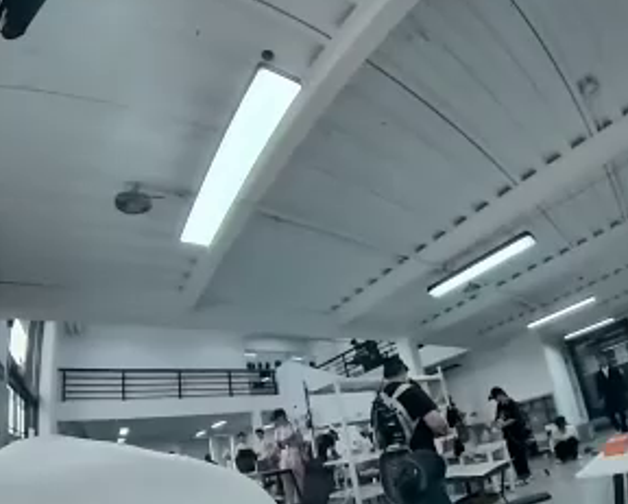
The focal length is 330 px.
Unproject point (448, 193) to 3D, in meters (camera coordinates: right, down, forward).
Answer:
(1.052, -0.502, 2.605)

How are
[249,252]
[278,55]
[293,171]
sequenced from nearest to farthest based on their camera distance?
[278,55] < [293,171] < [249,252]

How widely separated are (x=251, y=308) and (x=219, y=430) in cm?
252.5

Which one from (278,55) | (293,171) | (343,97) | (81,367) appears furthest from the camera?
(81,367)

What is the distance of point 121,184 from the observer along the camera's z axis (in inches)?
78.23

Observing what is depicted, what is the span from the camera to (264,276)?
321.3cm

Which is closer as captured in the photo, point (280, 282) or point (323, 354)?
point (280, 282)

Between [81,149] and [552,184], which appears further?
[552,184]

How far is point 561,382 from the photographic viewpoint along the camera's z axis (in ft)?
13.642

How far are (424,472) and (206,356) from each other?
4791 mm

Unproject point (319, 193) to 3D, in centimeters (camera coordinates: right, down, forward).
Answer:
(3.9, -42.2, 242.9)

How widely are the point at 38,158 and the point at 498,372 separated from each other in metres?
5.810

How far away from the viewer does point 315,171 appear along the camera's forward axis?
2.260 m

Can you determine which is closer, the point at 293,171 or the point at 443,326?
the point at 293,171

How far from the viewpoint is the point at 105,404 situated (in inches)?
166.48

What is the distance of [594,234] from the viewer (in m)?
3.290

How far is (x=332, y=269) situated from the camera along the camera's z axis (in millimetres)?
3313

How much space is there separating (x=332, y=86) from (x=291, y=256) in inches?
67.04

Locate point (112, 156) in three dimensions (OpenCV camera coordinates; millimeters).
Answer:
(-1148, -613, 1812)

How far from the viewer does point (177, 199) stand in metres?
2.210

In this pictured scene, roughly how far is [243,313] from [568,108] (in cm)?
338.2

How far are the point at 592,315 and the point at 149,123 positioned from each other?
6.458 meters

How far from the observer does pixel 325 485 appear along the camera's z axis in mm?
2511
